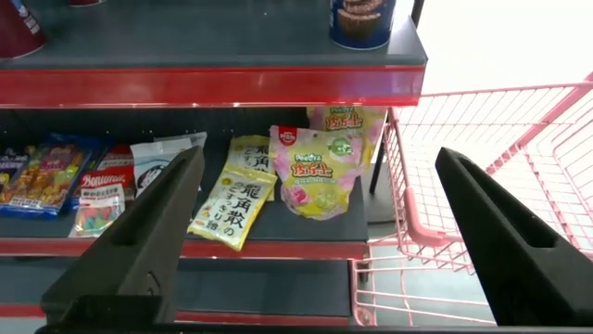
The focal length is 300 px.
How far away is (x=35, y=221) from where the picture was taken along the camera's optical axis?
0.686 m

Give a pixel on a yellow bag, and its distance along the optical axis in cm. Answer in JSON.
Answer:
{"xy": [235, 189], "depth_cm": 69.0}

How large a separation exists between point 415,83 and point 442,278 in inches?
38.09

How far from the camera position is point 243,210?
0.655m

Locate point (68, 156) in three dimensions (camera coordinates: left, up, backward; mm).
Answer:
(565, 32, -760)

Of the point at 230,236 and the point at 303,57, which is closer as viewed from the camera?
the point at 303,57

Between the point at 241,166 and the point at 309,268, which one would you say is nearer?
the point at 241,166

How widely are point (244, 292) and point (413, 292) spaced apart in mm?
560

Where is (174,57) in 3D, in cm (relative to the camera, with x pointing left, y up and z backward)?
(12.1, 11.2, -30.5)

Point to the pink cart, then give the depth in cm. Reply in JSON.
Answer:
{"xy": [428, 234], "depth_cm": 40.4}

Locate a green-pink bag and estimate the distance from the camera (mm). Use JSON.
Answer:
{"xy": [315, 172], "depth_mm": 585}

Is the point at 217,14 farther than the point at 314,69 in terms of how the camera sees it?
Yes

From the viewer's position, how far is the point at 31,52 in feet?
1.081

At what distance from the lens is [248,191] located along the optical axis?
27.01 inches

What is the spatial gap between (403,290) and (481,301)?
255 mm

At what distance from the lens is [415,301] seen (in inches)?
39.42

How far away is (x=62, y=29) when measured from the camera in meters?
0.361

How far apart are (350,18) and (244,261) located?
2.898 feet

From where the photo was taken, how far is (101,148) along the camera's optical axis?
0.794 meters

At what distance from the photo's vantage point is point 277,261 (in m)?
1.013
